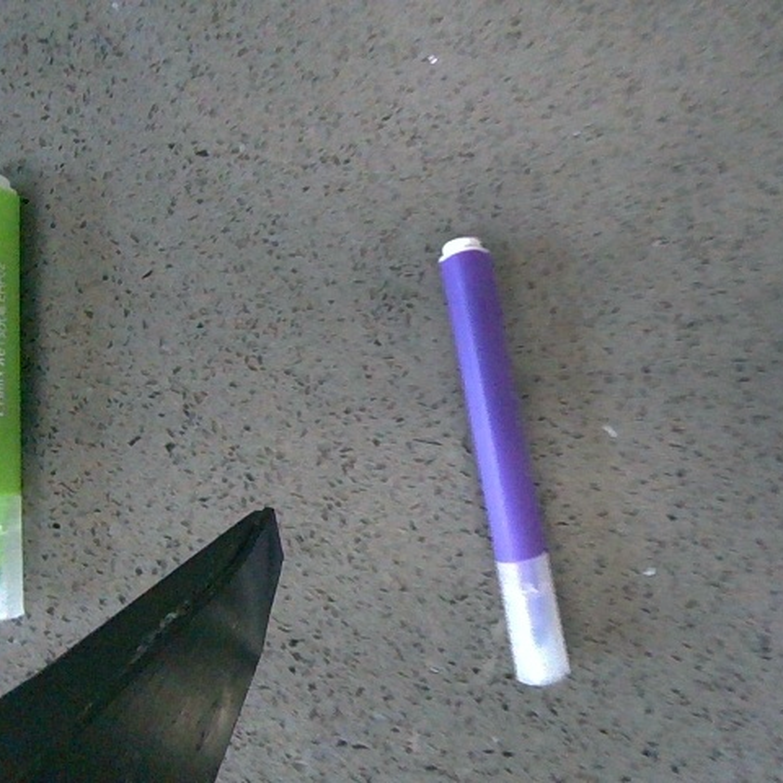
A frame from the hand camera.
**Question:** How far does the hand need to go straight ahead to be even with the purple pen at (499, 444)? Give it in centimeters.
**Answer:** 7.8 cm.

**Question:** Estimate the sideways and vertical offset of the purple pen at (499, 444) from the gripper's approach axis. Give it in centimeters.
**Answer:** Left by 0.2 cm and down by 3.4 cm.

